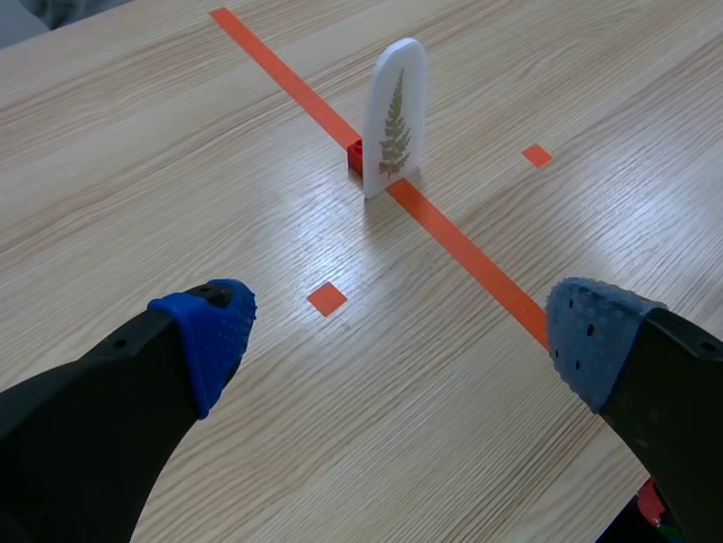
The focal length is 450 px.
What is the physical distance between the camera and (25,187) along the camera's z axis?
33.5 cm

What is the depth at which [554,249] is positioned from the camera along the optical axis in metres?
0.324

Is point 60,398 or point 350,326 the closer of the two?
point 60,398

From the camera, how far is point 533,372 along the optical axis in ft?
0.928

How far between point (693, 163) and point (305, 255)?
1.069 feet

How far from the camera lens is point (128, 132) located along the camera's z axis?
1.186 feet

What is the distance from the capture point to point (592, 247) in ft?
1.068

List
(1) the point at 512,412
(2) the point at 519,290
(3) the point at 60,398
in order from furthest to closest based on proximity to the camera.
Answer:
(2) the point at 519,290 → (1) the point at 512,412 → (3) the point at 60,398

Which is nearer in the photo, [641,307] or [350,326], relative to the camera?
[641,307]

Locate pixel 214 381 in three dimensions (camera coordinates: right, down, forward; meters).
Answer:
(-0.035, 0.023, 0.101)

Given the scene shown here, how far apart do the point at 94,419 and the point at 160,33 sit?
1.494 ft

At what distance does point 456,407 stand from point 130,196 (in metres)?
0.280

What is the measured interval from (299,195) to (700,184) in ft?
1.051

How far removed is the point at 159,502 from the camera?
0.801ft

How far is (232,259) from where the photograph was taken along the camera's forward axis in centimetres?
31.2

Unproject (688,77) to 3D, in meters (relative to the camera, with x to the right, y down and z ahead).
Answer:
(0.299, -0.188, 0.407)

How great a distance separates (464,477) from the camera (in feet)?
0.836

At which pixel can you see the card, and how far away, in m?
[395, 118], 0.290 m
